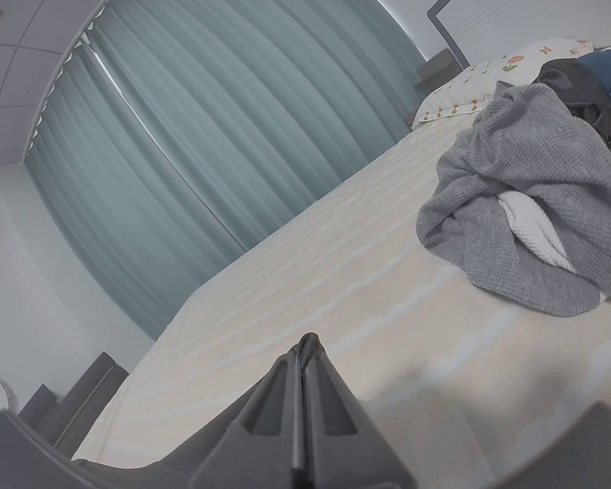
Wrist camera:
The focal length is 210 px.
Operator: i need the depth for the surface at <107, 167>
Robot: about 118.3 centimetres
Operator: i need the depth for the surface at <180, 135>
Robot: about 113.8 centimetres
Operator: i need the depth for the surface at <316, 295>
Robot: about 32.4 centimetres
Operator: i need the depth for the surface at <341, 65>
Robot: about 107.3 centimetres
Operator: i need the depth for the surface at <391, 430>
Robot: about 11.1 centimetres
